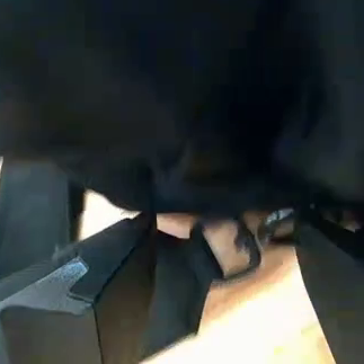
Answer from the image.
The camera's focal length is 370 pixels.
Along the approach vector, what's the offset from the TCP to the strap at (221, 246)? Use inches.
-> 0.7 in.
